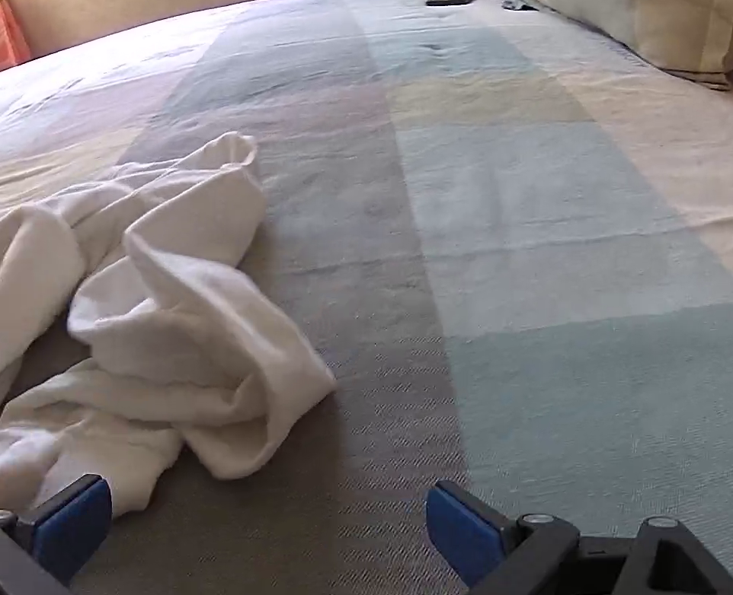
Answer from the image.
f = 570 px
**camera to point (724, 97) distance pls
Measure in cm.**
~48.3 centimetres

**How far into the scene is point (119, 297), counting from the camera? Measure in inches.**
~8.2 inches

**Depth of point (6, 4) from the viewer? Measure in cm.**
~193.2 centimetres

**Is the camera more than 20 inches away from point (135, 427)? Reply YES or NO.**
NO

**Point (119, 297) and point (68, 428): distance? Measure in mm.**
~57 millimetres

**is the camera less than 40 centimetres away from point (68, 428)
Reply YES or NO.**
YES

